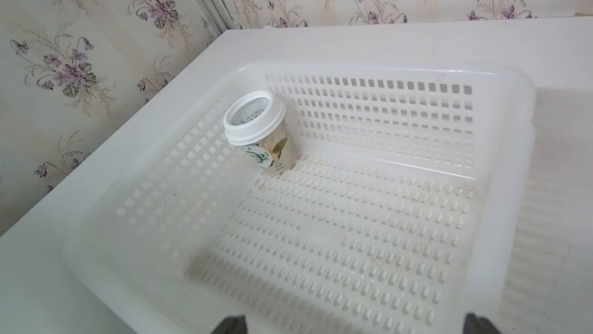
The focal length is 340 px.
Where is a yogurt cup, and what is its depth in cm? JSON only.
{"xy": [254, 125], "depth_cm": 37.6}
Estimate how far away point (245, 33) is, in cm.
80.0
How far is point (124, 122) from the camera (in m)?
0.726
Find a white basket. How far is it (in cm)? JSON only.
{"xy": [353, 251], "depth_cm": 32.5}
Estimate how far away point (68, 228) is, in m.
0.508
